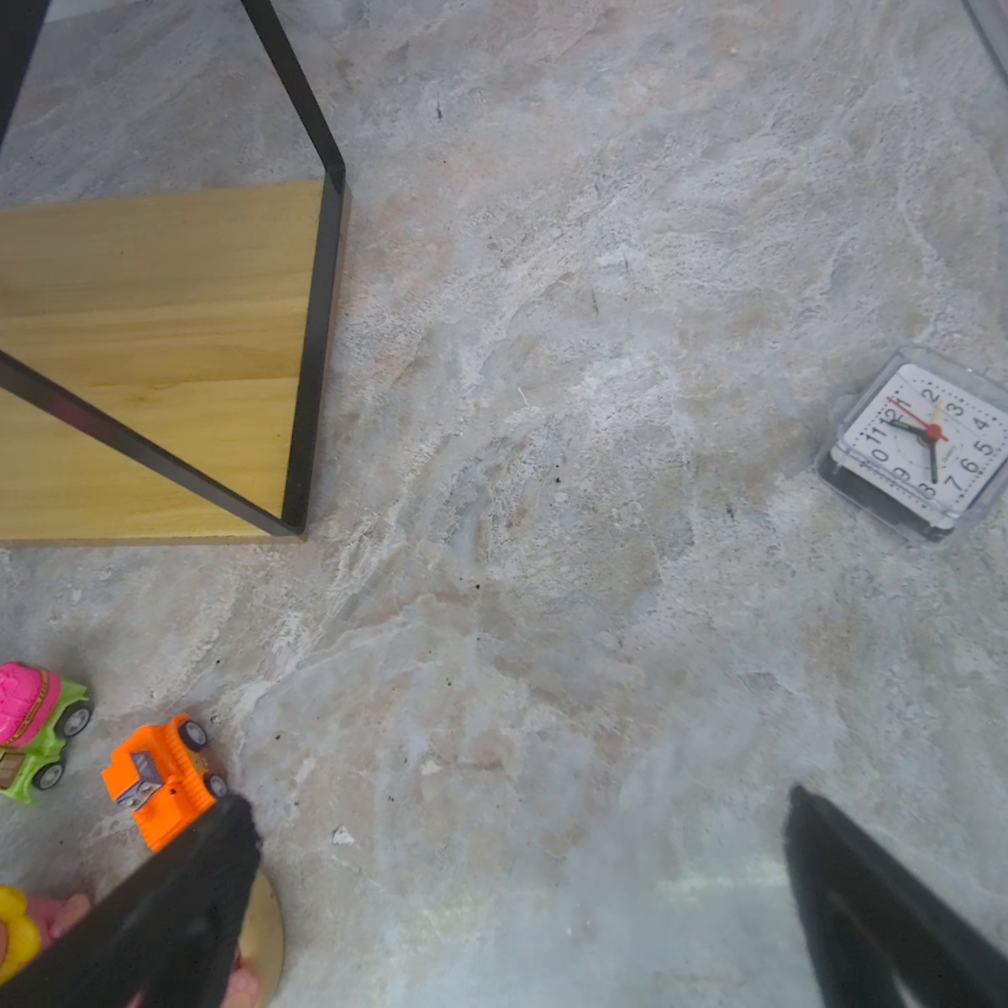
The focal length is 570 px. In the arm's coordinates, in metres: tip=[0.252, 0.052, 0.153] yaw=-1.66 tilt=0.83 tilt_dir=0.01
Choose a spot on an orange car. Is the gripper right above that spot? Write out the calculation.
Orange car: at (163, 782)
Where the gripper would land: (557, 768)
Error right in the image ~ -0.151 m
Error up in the image ~ -0.002 m
Image right, in the arm's axes = (cos(yaw), sin(yaw)) = (cos(-1.66), sin(-1.66)) = (-0.089, -0.996)
Image up, in the arm's axes = (-sin(yaw), cos(yaw)) = (0.996, -0.089)
Move = error right * image right + error up * image up = -0.151 * (-0.089, -0.996) + (-0.002) * (0.996, -0.089) = (0.011, 0.151) m
Goal = tip + move = (0.252, 0.052) + (0.011, 0.151) = (0.263, 0.203) m
Length of the move = sqrt(0.011**2 + 0.151**2) = 0.151 m
Lined up (within 0.02 m)? 0.151 >= 0.02, so no
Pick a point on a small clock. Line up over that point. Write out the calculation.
Small clock: at (936, 438)
Where the gripper would land: (557, 768)
Error right in the image ~ 0.155 m
Error up in the image ~ 0.112 m
Image right, in the arm's axes = (cos(yaw), sin(yaw)) = (cos(-1.66), sin(-1.66)) = (-0.089, -0.996)
Image up, in the arm's axes = (-sin(yaw), cos(yaw)) = (0.996, -0.089)
Move = error right * image right + error up * image up = 0.155 * (-0.089, -0.996) + 0.112 * (0.996, -0.089) = (0.098, -0.164) m
Goal = tip + move = (0.252, 0.052) + (0.098, -0.164) = (0.350, -0.112) m
Length of the move = sqrt(0.098**2 + (-0.164)**2) = 0.191 m
Lined up before the move (within 0.02 m)? 0.191 >= 0.02, so no
